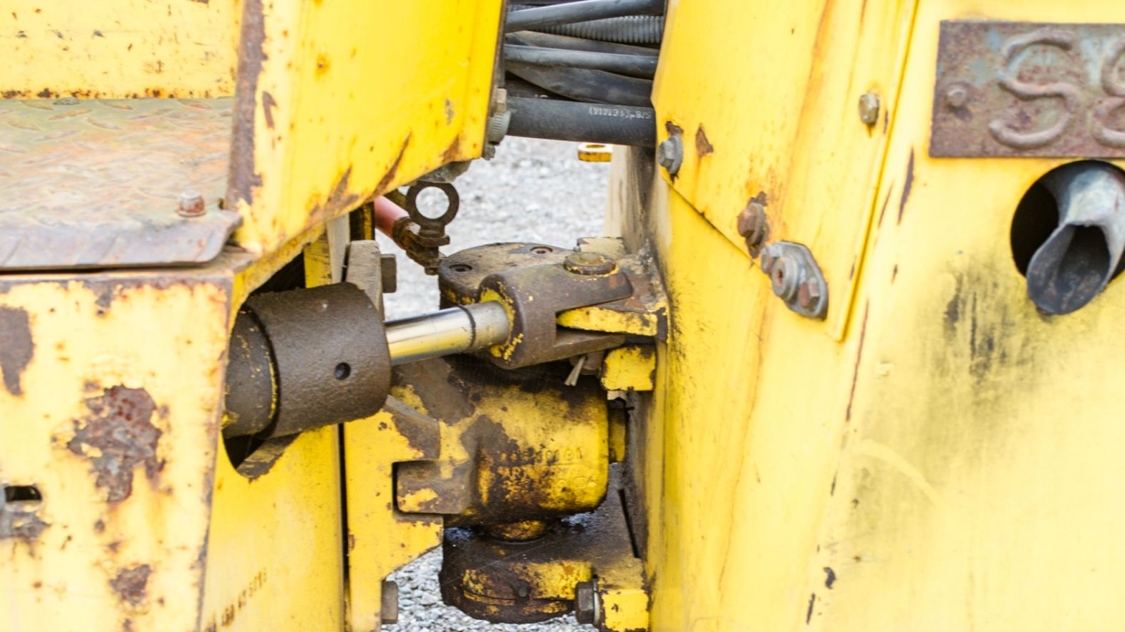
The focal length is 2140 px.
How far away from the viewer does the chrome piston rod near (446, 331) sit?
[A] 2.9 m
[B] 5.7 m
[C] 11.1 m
[A] 2.9 m
